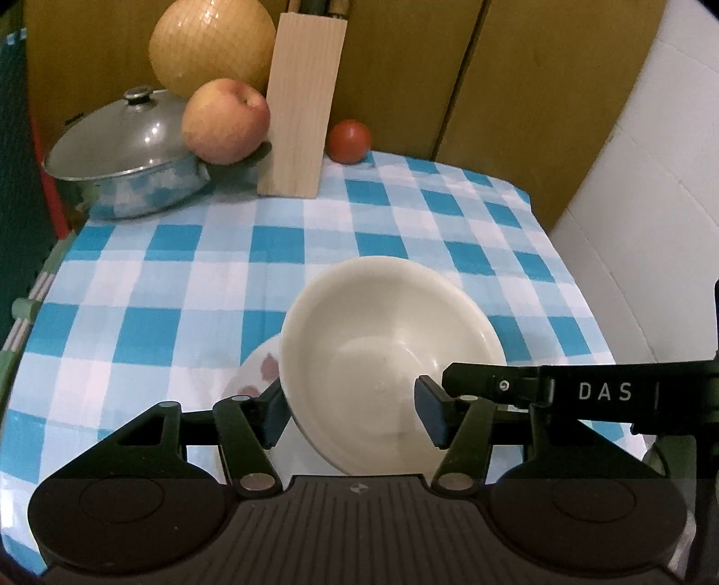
The depth of the spot at (449, 465) is seven centimetres.
The depth of the spot at (85, 345) is twenty-one centimetres.
The spot at (480, 195) appears at a camera distance of fifty centimetres.
Comparing the spot at (186, 202) with the spot at (460, 149), the nearer to the camera is the spot at (186, 202).
In this image, the depth of the spot at (211, 111) is roughly twenty-two centimetres.
